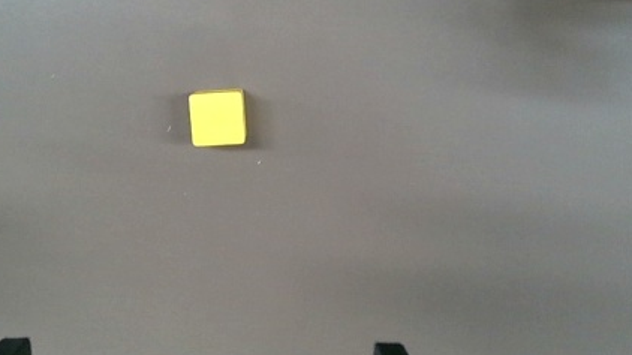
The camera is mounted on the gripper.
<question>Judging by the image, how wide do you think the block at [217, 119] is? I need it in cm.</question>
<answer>5.5</answer>
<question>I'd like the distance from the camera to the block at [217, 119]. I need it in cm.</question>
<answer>54.5</answer>
